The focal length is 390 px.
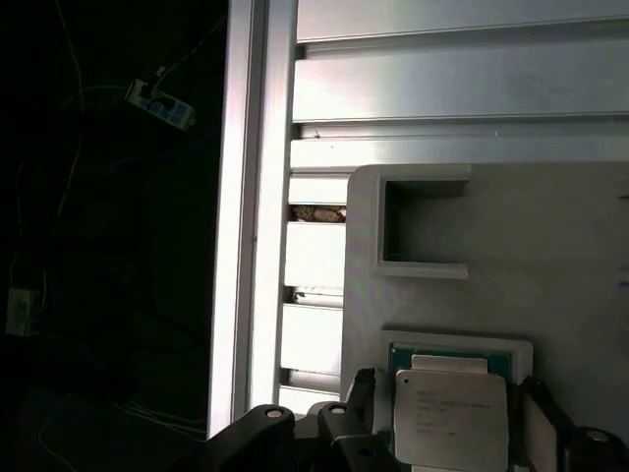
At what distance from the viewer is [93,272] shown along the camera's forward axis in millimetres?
1136

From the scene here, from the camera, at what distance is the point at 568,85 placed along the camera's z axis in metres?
0.15

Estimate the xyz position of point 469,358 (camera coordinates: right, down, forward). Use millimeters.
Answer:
(60, 44, 150)

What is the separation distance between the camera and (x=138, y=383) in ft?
3.59

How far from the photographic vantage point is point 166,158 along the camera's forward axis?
3.553ft

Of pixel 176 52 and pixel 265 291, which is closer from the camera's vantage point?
pixel 265 291

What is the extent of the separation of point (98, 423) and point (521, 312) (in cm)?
130.0

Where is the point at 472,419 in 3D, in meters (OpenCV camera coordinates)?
(0.059, 0.065, 0.144)

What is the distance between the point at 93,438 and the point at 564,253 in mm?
1349

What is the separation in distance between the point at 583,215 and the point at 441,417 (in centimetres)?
9.5

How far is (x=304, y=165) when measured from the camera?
18.4cm

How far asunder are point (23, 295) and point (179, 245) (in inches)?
22.65

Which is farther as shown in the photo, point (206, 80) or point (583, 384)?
point (206, 80)

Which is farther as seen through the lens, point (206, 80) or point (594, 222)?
point (206, 80)

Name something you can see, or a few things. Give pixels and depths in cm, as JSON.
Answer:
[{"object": "cpu", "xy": [450, 418], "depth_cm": 14.6}]

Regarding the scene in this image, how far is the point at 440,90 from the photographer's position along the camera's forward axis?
0.17 metres

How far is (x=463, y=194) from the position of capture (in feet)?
0.53

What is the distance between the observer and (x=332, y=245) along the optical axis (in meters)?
0.18
